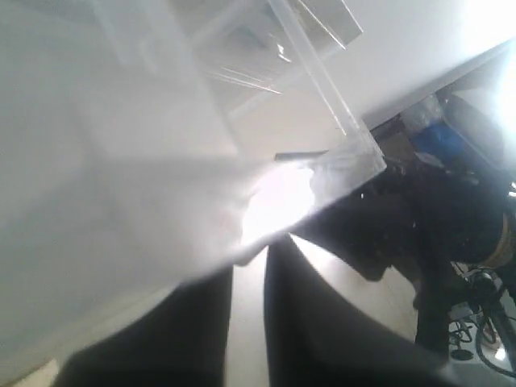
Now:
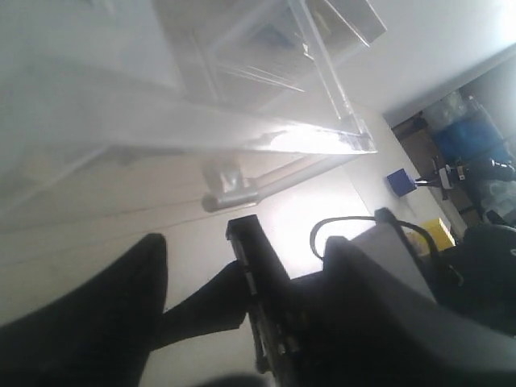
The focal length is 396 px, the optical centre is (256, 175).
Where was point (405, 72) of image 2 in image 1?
[383, 76]
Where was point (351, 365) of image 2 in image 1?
on the gripper
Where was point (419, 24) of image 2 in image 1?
[397, 28]
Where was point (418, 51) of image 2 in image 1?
[395, 54]
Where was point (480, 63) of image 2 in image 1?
[455, 67]
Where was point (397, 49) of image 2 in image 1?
[375, 52]
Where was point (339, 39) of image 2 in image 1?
[314, 41]
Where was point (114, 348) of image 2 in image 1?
on the gripper
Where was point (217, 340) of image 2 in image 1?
hidden
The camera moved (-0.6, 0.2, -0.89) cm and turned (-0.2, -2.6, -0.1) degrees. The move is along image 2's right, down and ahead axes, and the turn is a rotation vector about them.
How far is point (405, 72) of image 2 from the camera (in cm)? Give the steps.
Match in image 1: (383, 76)
Lens distortion: small
Without the rotation = (383, 76) rotated by (0.2, 2.6, 0.1) degrees = (403, 73)
Parallax in x = 403 − 405 = -2 px, too small to triangulate
Depth by eye ≈ 155.2 cm
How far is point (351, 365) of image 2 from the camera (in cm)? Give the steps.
Match in image 1: it moves with the camera, so can't triangulate
Depth by eye ≈ 9.8 cm
